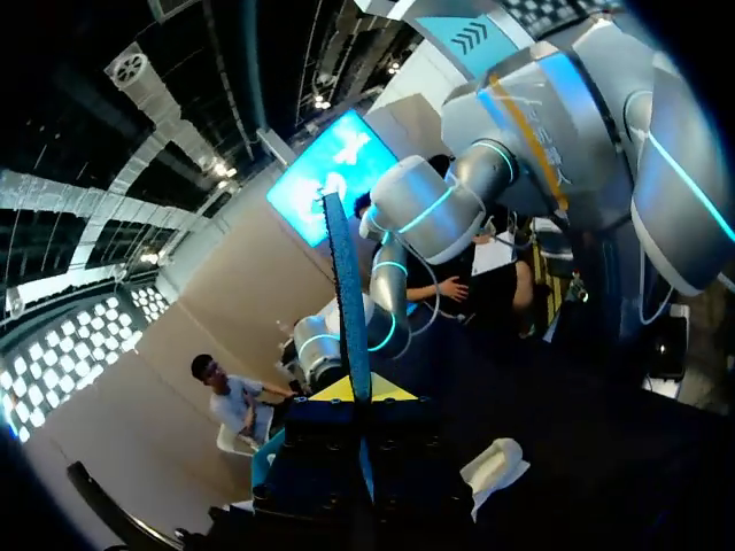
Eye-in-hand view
Operator: As seen in the photo, which lies farther from the camera: the shoe at pixel x=496, y=465 or the surface at x=234, y=233?
(A) the surface at x=234, y=233 (B) the shoe at pixel x=496, y=465
Robot: (A)
Operator: ok so the insole at pixel x=347, y=288 and the surface at x=377, y=235, which one is further away from the camera in this shot
(A) the surface at x=377, y=235 (B) the insole at pixel x=347, y=288
Robot: (A)
Operator: For this image, is the camera closer to the surface at x=171, y=241 or not, when compared with the surface at x=240, y=324?
(A) Yes (B) No
Robot: (B)
Operator: Taking 100 centimeters as the threshold, is the surface at x=254, y=238 beyond it from the camera?
(A) Yes (B) No
Robot: (A)
Operator: From where this photo was taken, how far away is the surface at x=428, y=181?
(A) 60 centimeters (B) 35 centimeters (C) 20 centimeters
Robot: (B)
